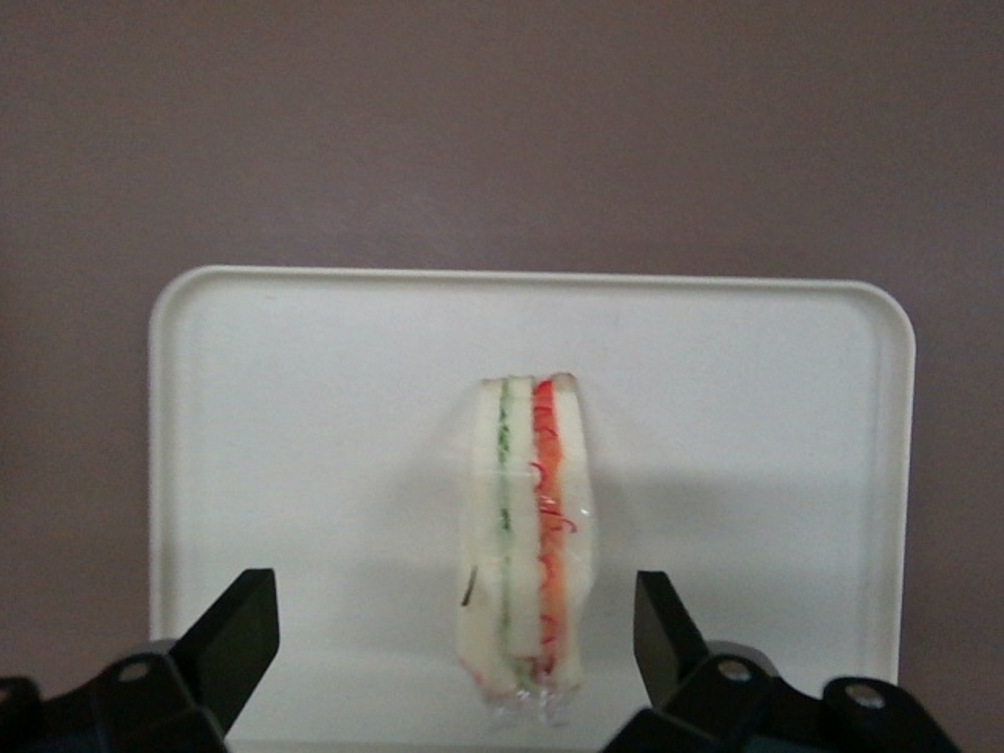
### how wide would u say the sandwich near (529, 542) is
In cm, please. No need to be exact. Spell it out.
Five centimetres

### how far is it the sandwich near (529, 542) to the cream tray near (298, 410)
In cm, please. No need to be exact. Spell it out.
Fifteen centimetres

### What is the length of the sandwich near (529, 542) at its widest or tallest, whichever is longer? In cm, please. No need to be exact. Spell it out.
Thirteen centimetres

